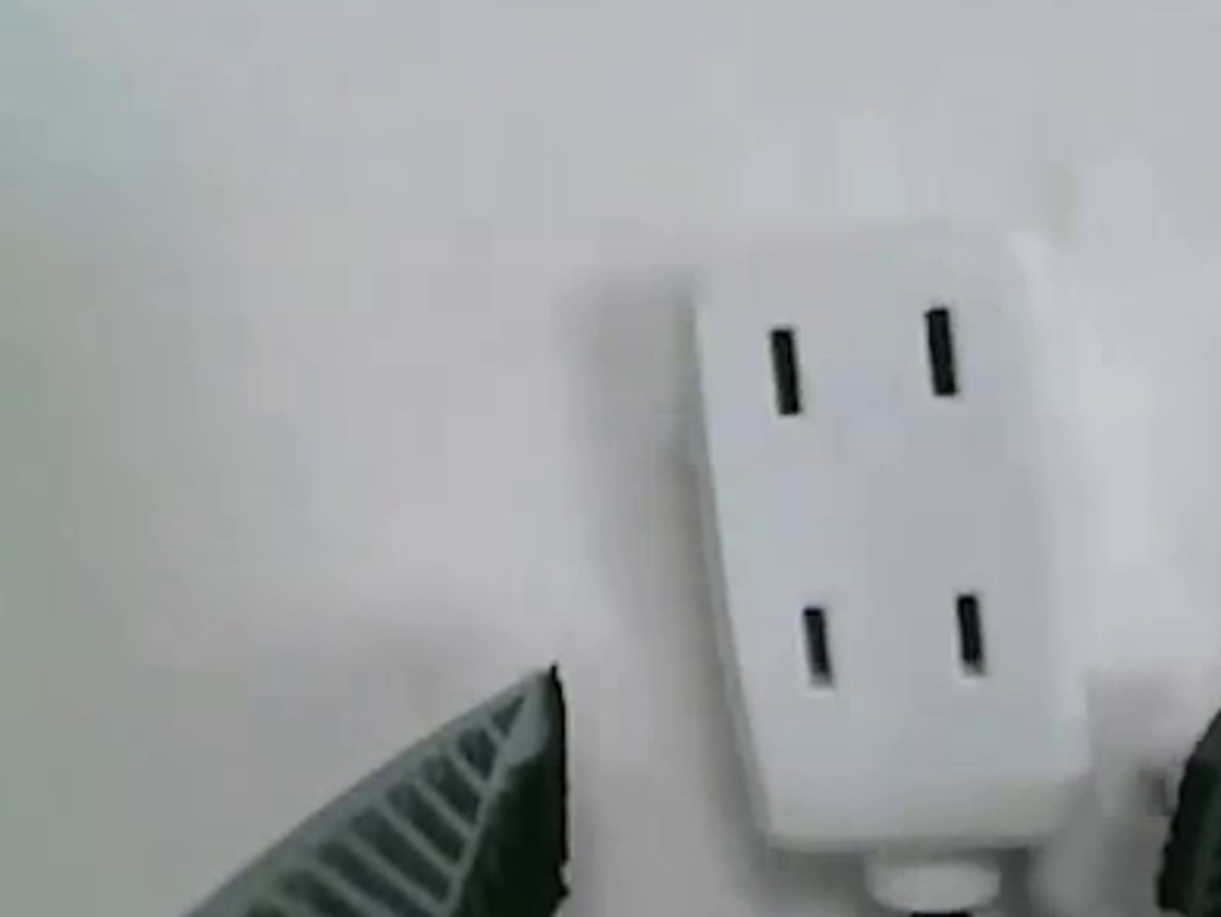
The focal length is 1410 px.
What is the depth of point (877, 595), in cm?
13.1
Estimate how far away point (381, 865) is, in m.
0.102
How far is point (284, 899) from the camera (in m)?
0.097
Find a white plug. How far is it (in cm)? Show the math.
Location: (883, 529)
Edges: (860, 235), (920, 851)
Size in the image = sqrt((920 - 860)^2 + (851 - 235)^2) = 619 px
Actual size: about 5.7 cm
Depth = focal length * actual size / size in the image = 1410 * 5.7 / 619 = 13.0 cm
